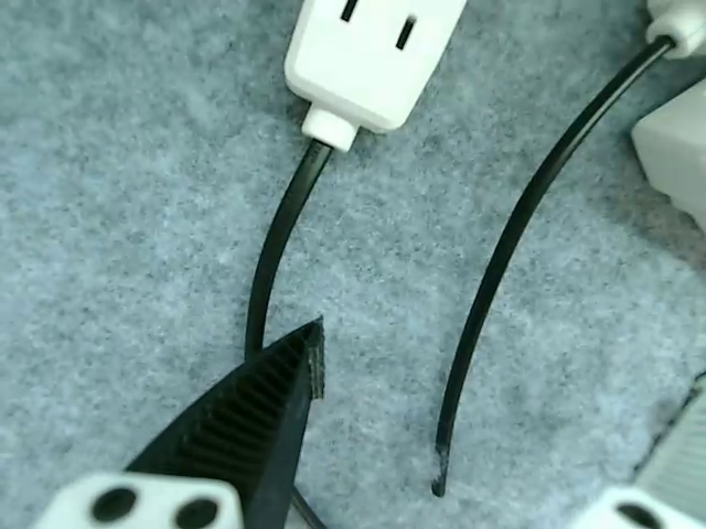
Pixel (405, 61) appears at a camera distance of 10 centimeters.
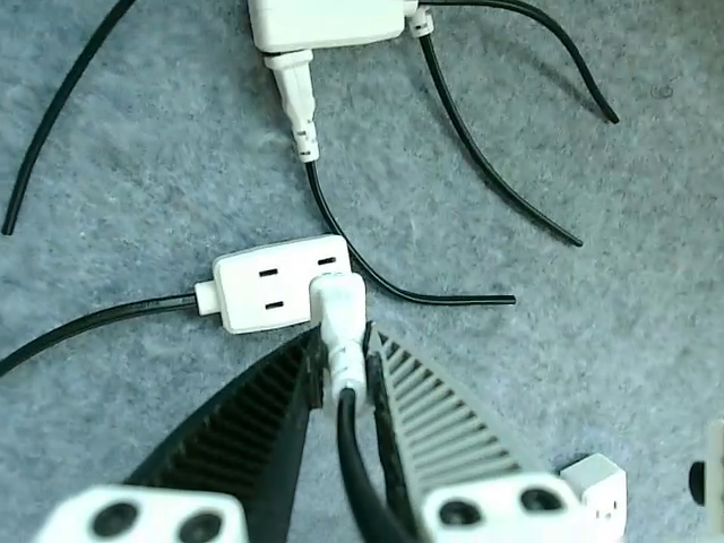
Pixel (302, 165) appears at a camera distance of 20 centimeters.
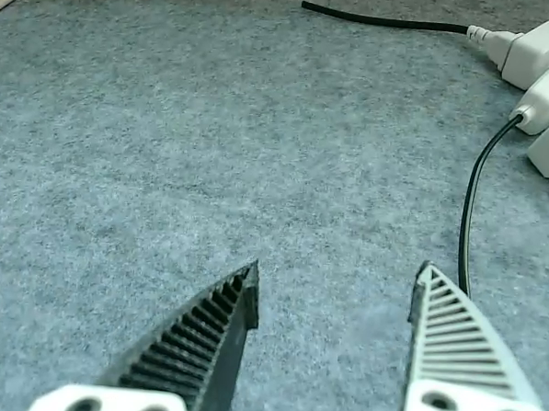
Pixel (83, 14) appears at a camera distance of 35 centimeters.
